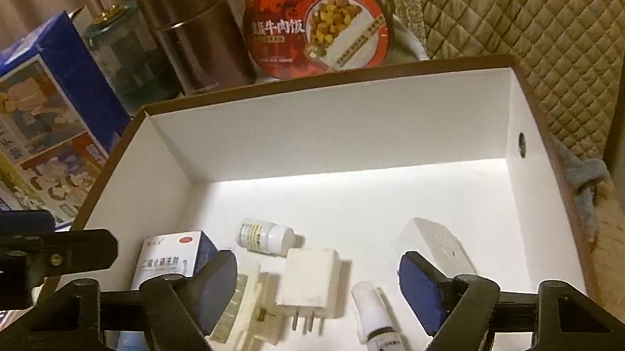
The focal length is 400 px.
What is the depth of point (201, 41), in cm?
47.9
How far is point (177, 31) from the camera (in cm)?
46.3
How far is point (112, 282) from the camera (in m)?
0.300
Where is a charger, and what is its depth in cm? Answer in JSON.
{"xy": [312, 283], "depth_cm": 29.3}
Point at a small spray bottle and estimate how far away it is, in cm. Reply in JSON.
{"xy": [381, 333], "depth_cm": 25.7}
